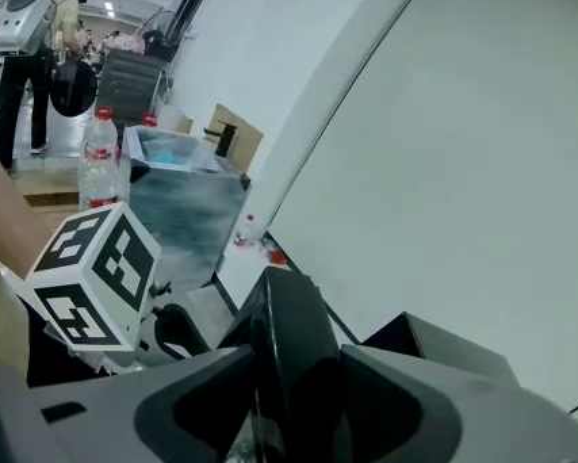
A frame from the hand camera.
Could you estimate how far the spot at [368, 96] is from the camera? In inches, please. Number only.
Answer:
31.3
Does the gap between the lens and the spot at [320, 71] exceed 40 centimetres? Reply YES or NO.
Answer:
YES
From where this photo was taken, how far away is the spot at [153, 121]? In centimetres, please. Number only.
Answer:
131.6
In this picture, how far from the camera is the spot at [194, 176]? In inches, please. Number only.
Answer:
29.7
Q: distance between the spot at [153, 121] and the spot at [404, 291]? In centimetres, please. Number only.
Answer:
192.5
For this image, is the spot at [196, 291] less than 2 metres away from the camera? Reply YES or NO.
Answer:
YES
